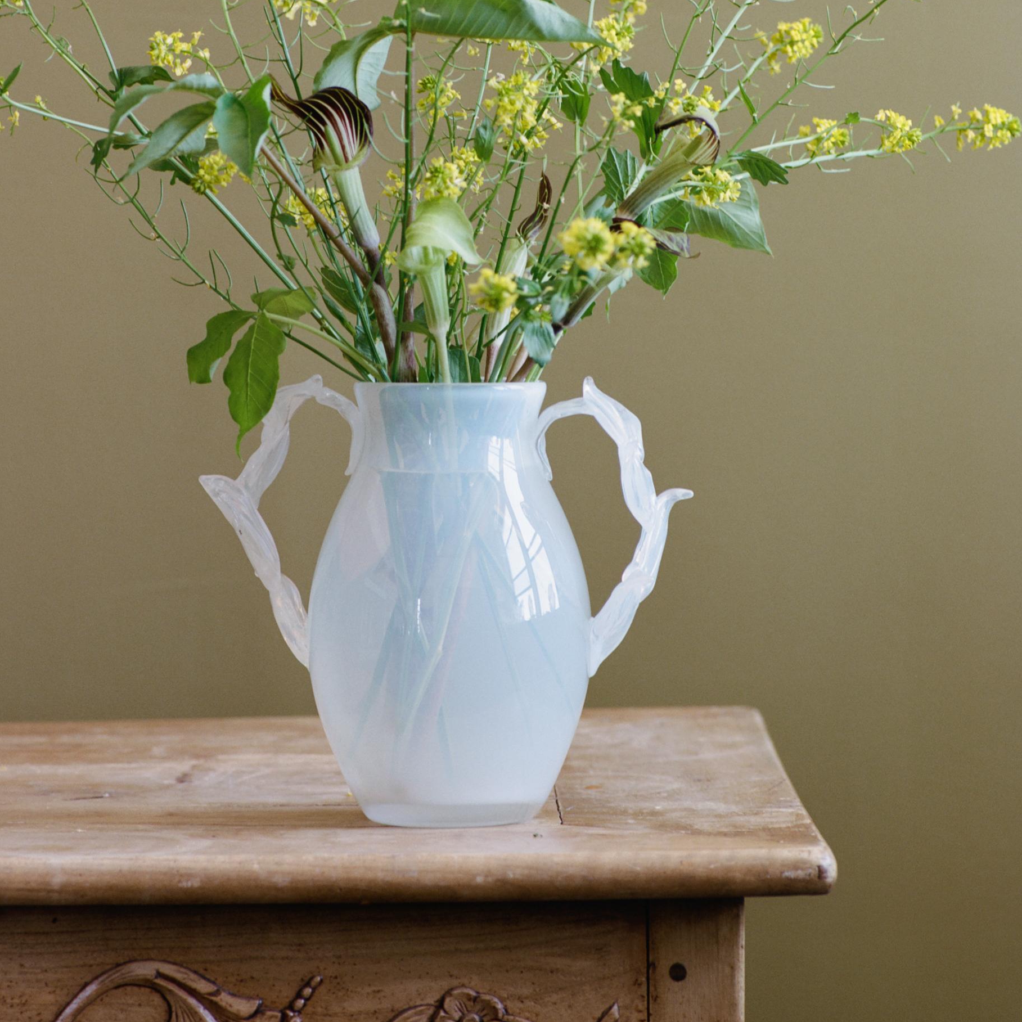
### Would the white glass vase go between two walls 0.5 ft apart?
no

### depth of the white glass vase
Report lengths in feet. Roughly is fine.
The picture puts the white glass vase at a depth of 4 ft.

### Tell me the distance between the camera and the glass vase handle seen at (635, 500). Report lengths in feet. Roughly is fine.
In camera coordinates, the glass vase handle seen at (635, 500) has a depth of 4 ft.

